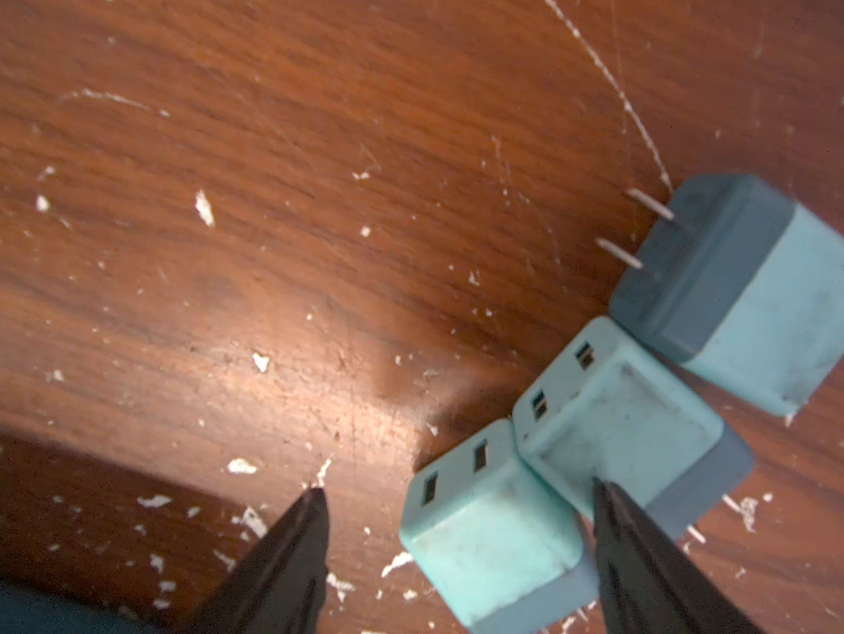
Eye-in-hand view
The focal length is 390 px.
[request] TCP to the teal plug @ [746, 290], side/vertical/depth components, in inches? Format: JSON Positive means right and down and forward.
[reply] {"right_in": 2.6, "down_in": -2.0, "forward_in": 0.6}
